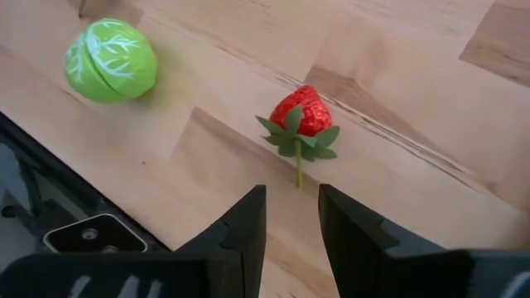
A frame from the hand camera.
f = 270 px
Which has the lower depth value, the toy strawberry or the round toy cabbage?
The toy strawberry

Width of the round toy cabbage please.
0.049 metres

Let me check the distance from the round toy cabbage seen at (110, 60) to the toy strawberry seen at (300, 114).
0.110 metres

